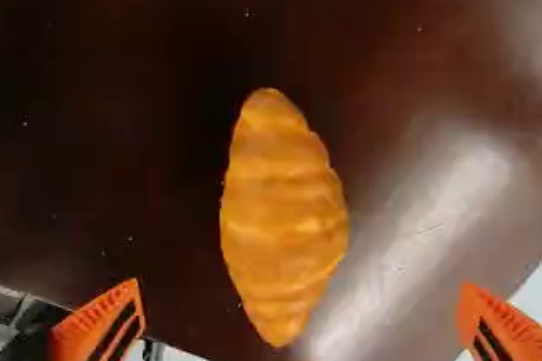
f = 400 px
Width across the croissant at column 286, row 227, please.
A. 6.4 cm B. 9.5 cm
A.
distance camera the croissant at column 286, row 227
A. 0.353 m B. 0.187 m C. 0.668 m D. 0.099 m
B.
